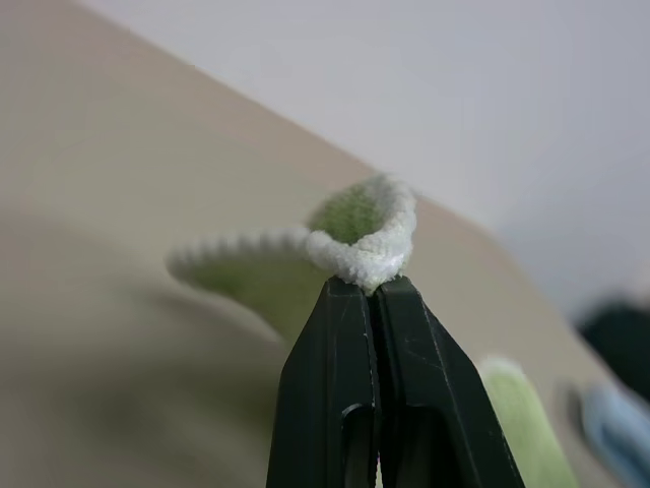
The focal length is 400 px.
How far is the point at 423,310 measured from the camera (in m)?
0.07

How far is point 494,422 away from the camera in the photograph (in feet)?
0.19

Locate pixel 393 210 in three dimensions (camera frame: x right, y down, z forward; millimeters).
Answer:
(17, -9, 100)

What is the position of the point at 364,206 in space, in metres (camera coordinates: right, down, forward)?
(0.011, -0.011, 0.114)

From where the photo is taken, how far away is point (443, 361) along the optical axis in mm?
64

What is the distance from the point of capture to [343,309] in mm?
72

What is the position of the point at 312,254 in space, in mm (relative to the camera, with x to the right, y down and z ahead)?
(-3, 2, 92)

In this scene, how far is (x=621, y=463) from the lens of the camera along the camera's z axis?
0.38 metres

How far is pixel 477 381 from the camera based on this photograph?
0.06 meters

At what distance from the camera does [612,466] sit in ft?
1.27

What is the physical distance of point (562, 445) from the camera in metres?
0.36

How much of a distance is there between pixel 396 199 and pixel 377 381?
52 millimetres

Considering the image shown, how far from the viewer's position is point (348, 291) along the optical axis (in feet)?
0.25
